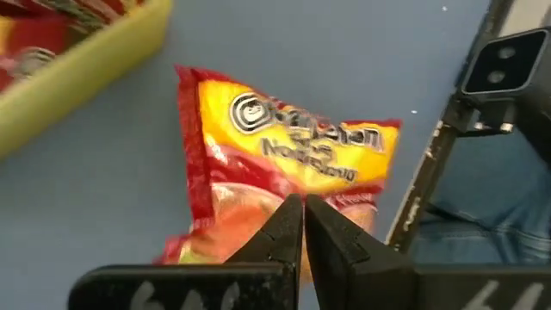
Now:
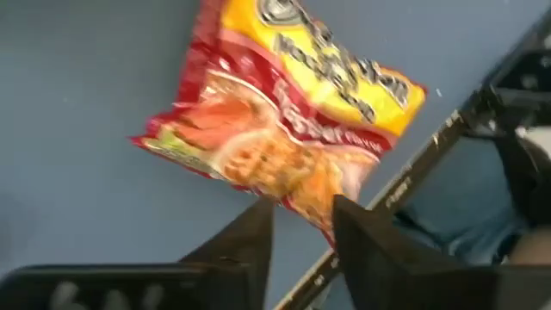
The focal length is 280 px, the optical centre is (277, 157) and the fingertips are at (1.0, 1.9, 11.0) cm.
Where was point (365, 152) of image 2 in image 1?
[359, 206]
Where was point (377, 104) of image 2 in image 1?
[356, 161]
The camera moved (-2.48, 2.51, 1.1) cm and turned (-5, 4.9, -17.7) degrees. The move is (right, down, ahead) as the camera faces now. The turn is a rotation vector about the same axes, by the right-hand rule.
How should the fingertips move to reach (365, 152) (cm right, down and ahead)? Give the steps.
In image 1: (359, 206)
Lens distortion: small
Without the rotation = (359, 206) rotated by (5, -4.9, 17.7) degrees = (319, 199)
Parallax in y = 199 − 152 = 47 px
Pixels from centre = 199 − 157 = 42 px
Depth = (focal length × move down − pixels from centre × move ahead) ÷ parallax = (280 × 2.51 − 42 × 1.1) ÷ 47 = (702.8 − 46.2) ÷ 47 = 656.6 ÷ 47 = 14.0 cm
Right of the camera = (x − centre x) × depth ÷ focal length = (365 − 277) × 14.0 ÷ 280 = 4.4 cm
Down from the camera = (y − centre y) × depth ÷ focal length = (152 − 157) × 14.0 ÷ 280 = -0.2 cm
From the fingertips = (right, down, depth) − fingertips = (4.4, -0.2, 14.0) − (1.0, 1.9, 11.0) = (3.4, -2.1, 3.0) cm
Between the fingers? no
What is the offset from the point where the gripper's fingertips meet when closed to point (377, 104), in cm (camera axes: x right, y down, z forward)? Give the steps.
In image 1: (356, 161)
Lens distortion: small
Without the rotation = (356, 161) rotated by (5, -4.9, 17.7) degrees = (330, 157)
Parallax in y = 157 − 104 = 53 px
Pixels from centre = 157 − 157 = 0 px
Depth = (focal length × move down − pixels from centre × move ahead) ÷ parallax = (280 × 2.51 − 0 × 1.1) ÷ 53 = (702.8 − 0) ÷ 53 = 702.8 ÷ 53 = 13.3 cm
Right of the camera = (x − centre x) × depth ÷ focal length = (377 − 277) × 13.3 ÷ 280 = 4.8 cm
Down from the camera = (y − centre y) × depth ÷ focal length = (104 − 157) × 13.3 ÷ 280 = -2.5 cm
From the fingertips = (right, down, depth) − fingertips = (4.8, -2.5, 13.3) − (1.0, 1.9, 11.0) = (3.8, -4.4, 2.3) cm
Between the fingers? no
